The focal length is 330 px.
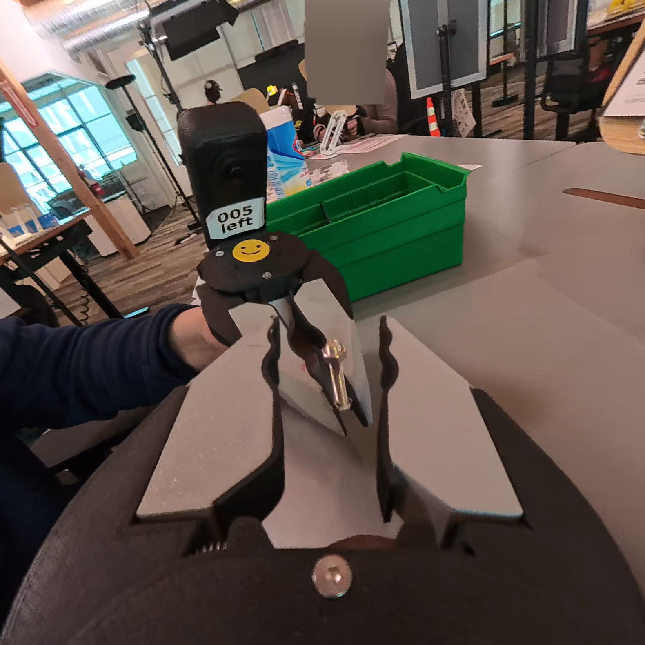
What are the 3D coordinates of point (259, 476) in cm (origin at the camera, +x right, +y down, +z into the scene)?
(-1.3, 3.2, 6.7)

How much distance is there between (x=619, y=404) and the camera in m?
0.20

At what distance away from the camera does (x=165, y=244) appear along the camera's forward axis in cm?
506.6

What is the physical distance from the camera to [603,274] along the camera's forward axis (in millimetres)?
303

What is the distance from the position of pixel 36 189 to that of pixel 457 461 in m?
6.83

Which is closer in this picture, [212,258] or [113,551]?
[113,551]

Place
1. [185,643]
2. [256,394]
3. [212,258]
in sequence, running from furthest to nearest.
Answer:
[212,258]
[256,394]
[185,643]

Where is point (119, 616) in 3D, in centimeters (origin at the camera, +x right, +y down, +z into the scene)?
(-2.8, 4.1, 4.3)

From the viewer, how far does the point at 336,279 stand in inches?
8.79

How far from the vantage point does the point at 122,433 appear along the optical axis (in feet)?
1.41

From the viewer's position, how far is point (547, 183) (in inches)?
20.13

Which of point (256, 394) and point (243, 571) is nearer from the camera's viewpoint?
point (243, 571)

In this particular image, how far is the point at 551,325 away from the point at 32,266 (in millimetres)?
2391

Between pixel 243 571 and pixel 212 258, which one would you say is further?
pixel 212 258

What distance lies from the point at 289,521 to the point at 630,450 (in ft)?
0.68

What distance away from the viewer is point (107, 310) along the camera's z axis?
2.87 meters

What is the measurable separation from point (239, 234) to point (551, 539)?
9.38 inches

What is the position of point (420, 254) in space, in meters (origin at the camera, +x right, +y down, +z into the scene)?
(0.114, -0.076, 0.382)

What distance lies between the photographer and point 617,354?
229mm

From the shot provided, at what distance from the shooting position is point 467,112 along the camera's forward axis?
3.71 metres

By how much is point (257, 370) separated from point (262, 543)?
51 millimetres

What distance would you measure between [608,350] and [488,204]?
352 mm

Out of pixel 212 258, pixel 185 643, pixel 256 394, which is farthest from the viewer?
pixel 212 258
